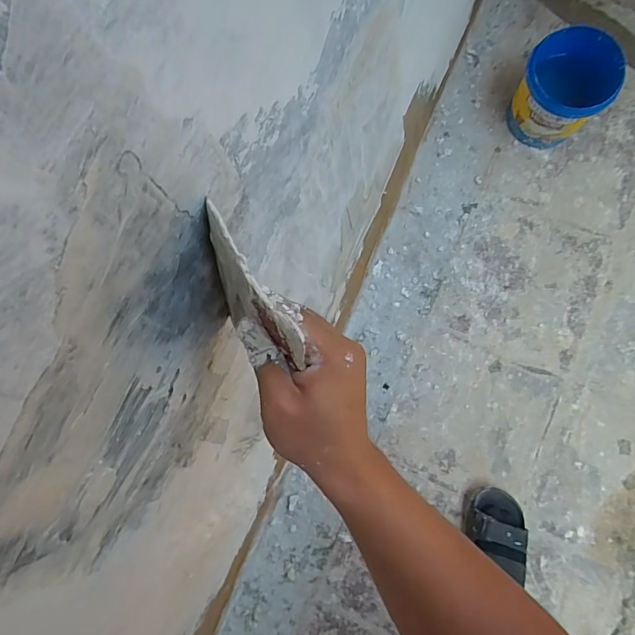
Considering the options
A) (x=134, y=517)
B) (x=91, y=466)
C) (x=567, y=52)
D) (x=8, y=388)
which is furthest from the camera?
(x=567, y=52)

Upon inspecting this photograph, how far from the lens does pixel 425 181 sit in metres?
0.972

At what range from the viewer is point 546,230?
942 millimetres

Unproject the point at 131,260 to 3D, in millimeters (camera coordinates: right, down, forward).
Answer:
(-92, -28, 221)

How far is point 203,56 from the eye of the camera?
0.211 meters

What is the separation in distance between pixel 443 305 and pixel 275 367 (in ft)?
2.429

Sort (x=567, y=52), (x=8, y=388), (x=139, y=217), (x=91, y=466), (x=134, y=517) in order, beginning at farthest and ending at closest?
1. (x=567, y=52)
2. (x=134, y=517)
3. (x=91, y=466)
4. (x=139, y=217)
5. (x=8, y=388)

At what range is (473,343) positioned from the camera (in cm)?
92.3

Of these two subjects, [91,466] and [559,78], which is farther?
[559,78]

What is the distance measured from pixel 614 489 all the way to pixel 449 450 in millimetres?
318

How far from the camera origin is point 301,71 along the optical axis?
12.22 inches

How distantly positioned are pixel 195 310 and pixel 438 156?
2.738ft

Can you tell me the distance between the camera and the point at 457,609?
25.3cm

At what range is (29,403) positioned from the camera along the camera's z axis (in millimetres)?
195

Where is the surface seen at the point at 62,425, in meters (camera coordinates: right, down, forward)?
(-0.126, 0.053, 0.221)

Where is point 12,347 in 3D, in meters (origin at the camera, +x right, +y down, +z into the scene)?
(-0.119, 0.012, 0.174)

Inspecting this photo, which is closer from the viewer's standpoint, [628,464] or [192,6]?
[192,6]

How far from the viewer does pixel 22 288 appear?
168 mm

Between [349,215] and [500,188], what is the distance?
50.6 cm

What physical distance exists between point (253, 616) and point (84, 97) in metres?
1.024

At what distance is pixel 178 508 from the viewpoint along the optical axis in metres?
0.425

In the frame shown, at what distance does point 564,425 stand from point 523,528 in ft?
0.707
